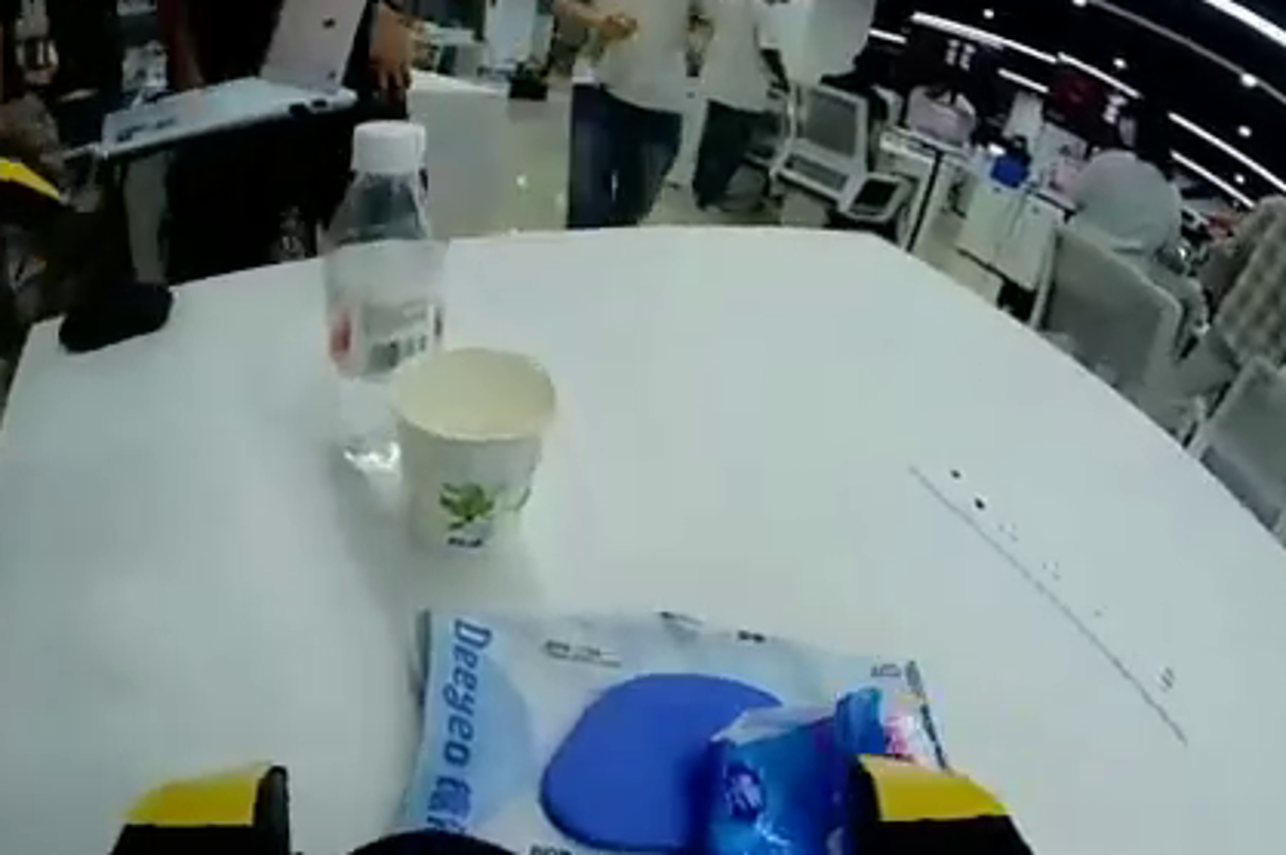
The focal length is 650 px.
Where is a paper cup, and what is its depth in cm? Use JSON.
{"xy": [472, 407], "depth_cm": 26.1}
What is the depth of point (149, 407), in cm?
35.9
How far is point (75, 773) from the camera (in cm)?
18.2
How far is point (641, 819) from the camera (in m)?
0.204
